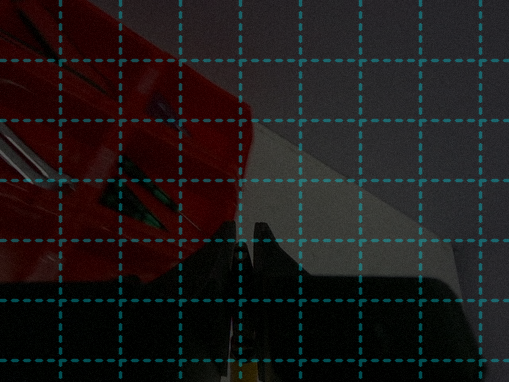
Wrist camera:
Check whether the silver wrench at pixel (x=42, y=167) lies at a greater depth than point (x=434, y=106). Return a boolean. false
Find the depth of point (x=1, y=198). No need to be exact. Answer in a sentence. I'd say 0.25 metres.
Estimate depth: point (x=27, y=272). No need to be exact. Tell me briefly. Around 0.29 metres.
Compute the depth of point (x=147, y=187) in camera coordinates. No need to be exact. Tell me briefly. Roughly 0.39 metres from the viewpoint.
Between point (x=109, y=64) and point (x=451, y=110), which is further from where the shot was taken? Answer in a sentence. Point (x=451, y=110), it's more distant.
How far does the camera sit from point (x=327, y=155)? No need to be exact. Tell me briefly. Around 0.62 metres.
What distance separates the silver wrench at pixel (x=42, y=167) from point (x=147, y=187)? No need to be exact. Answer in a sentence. They're about 0.11 metres apart.
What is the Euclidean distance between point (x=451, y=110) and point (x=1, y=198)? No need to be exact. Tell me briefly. Around 0.59 metres, point to point.
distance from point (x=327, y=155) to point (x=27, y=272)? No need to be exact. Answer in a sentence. The distance is about 0.51 metres.
